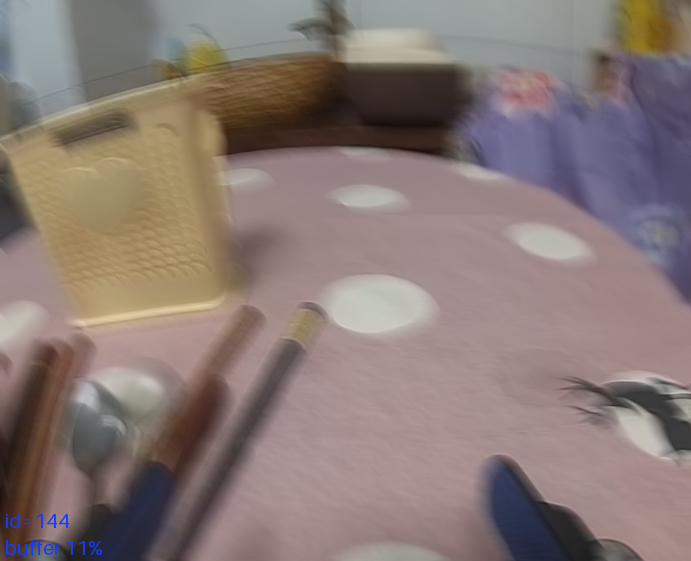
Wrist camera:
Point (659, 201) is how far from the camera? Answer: 74.6 cm
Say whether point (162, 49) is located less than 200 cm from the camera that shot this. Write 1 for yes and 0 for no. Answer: 1
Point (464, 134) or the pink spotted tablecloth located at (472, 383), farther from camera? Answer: point (464, 134)
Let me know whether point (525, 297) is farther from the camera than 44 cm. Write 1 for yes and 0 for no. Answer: 0
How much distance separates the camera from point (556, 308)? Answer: 28.2 cm
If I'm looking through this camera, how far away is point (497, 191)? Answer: 48.2 cm
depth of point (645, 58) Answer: 76.6 cm
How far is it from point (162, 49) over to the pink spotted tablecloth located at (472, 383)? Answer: 135.5 cm
